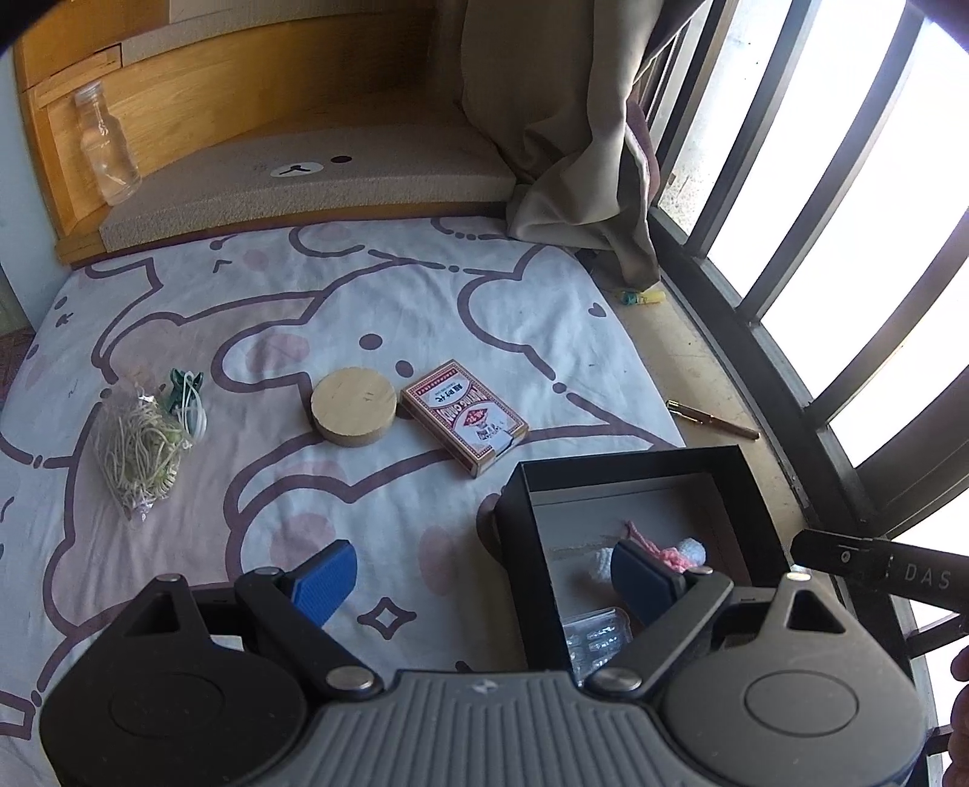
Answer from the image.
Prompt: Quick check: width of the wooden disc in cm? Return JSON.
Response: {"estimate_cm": 6.5}

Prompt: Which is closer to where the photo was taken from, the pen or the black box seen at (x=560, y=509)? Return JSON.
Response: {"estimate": "black box"}

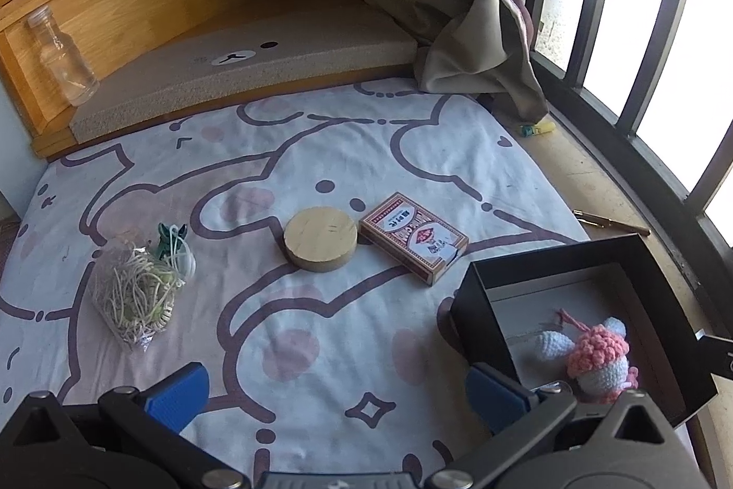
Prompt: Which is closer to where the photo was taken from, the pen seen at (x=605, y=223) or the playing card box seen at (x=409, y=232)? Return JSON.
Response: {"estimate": "playing card box"}

